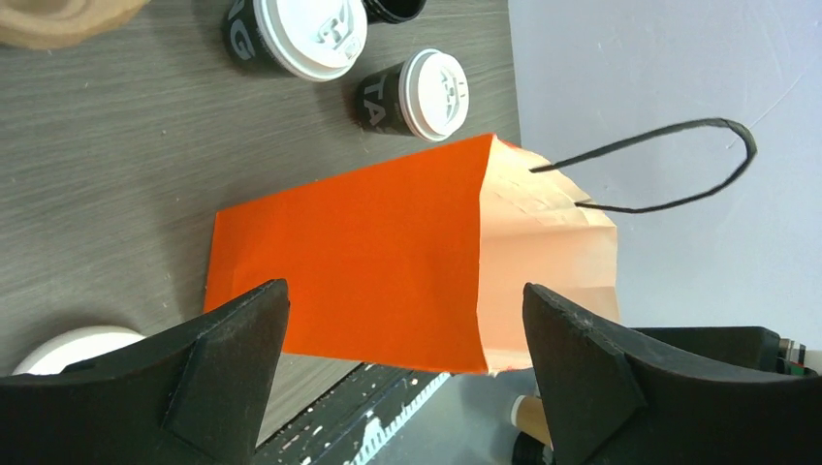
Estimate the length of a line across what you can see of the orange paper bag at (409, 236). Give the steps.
Actual size ≈ 10.5 cm
Endpoints: (408, 156), (413, 368)
Size in pixels = √((413 − 408)² + (368 − 156)²) = 212 px
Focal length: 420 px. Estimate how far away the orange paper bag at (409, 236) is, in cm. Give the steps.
Distance from the camera = focal length × actual size ÷ size in pixels = 420 × 10.5 ÷ 212 = 20.8 cm
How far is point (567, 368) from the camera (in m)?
0.105
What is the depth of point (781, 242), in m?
0.606
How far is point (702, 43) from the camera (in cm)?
57.5
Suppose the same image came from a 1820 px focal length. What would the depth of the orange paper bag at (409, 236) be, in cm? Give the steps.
Distance from the camera = focal length × actual size ÷ size in pixels = 1820 × 10.5 ÷ 212 = 90.1 cm
